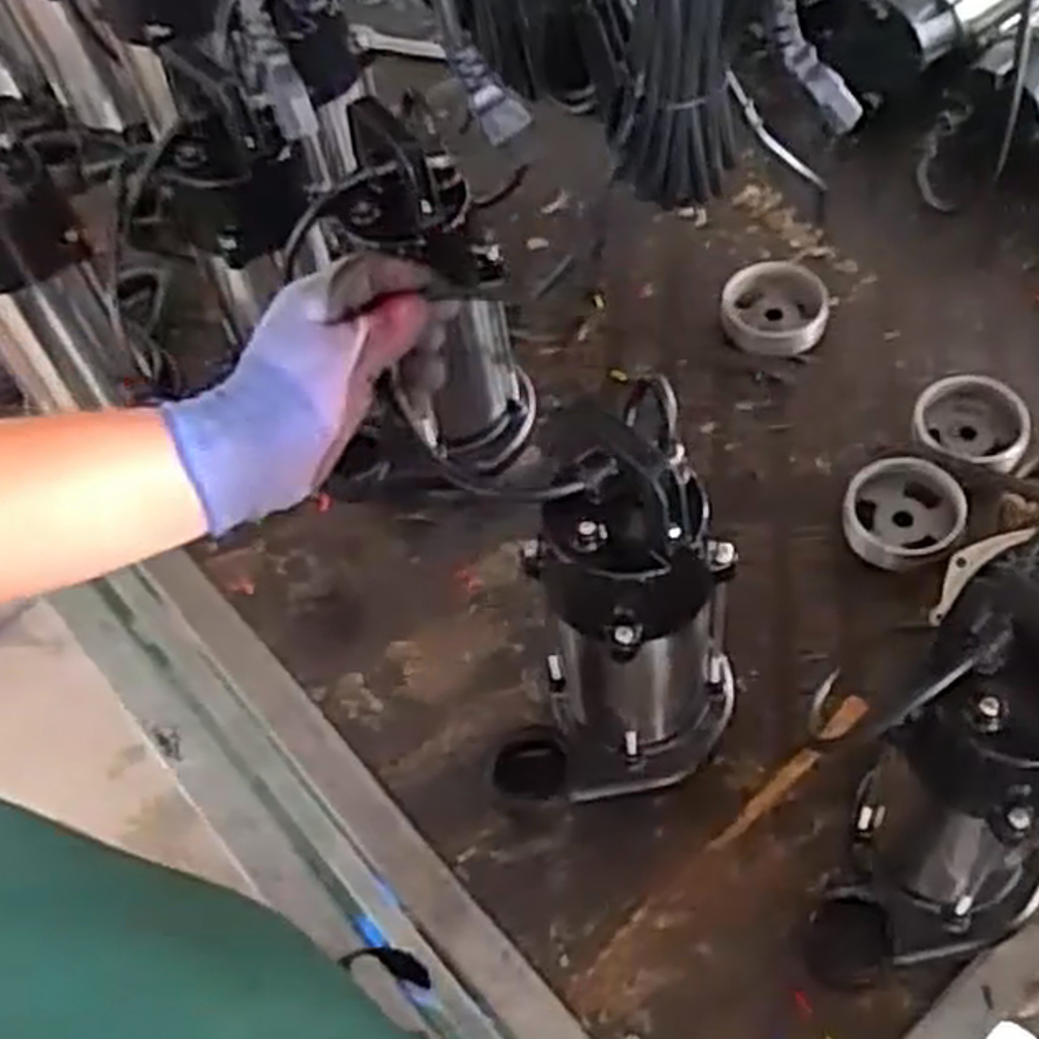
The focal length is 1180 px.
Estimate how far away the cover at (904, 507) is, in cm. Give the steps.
Edge pixels: (839, 514), (969, 514)
Physical size ≈ 10.0 cm
Size in the image = 969 - 839 = 130 px
Depth = focal length × physical size / size in the image = 1180 × 10.0 / 130 = 90.8 cm
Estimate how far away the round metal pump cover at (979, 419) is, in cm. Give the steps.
Edge pixels: (911, 426), (1032, 427)
Physical size ≈ 9.7 cm
Size in the image = √((1032 - 911)² + (427 - 426)²) = 121 px
Depth = focal length × physical size / size in the image = 1180 × 9.7 / 121 = 94.6 cm
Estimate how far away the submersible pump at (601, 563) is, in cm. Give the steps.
Edge pixels: (662, 376), (606, 801)
Physical size ≈ 24.5 cm
Size in the image = √((662 - 606)² + (801 - 376)²) = 429 px
Depth = focal length × physical size / size in the image = 1180 × 24.5 / 429 = 67.4 cm
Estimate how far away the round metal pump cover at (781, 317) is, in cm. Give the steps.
Edge pixels: (718, 311), (831, 311)
Physical size ≈ 9.8 cm
Size in the image = 831 - 718 = 113 px
Depth = focal length × physical size / size in the image = 1180 × 9.8 / 113 = 102.3 cm
